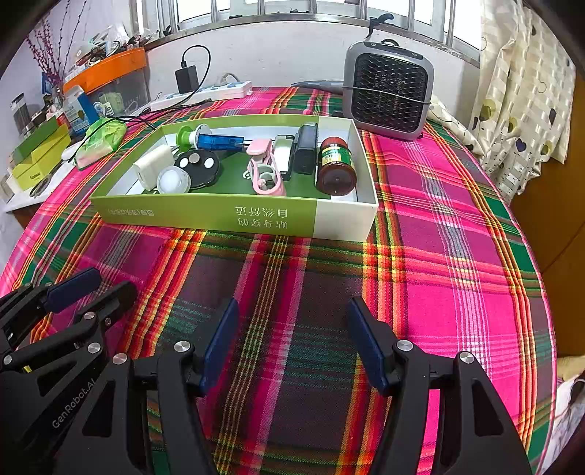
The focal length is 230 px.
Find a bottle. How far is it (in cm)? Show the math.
Location: (336, 166)
Edges: (318, 164), (354, 168)
Apparent size = √((354 − 318)² + (168 − 164)²) = 36 px
Physical size ≈ 2.7 cm
Depth = focal length × physical size / apparent size = 230 × 2.7 / 36 = 17.2 cm
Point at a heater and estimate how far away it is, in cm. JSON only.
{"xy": [389, 91], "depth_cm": 20.8}
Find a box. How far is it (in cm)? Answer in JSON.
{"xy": [238, 216], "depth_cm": 14.1}
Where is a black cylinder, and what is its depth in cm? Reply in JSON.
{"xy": [305, 149], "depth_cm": 17.6}
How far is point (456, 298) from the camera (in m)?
0.120
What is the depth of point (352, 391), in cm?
9.3
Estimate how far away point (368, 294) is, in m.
0.127
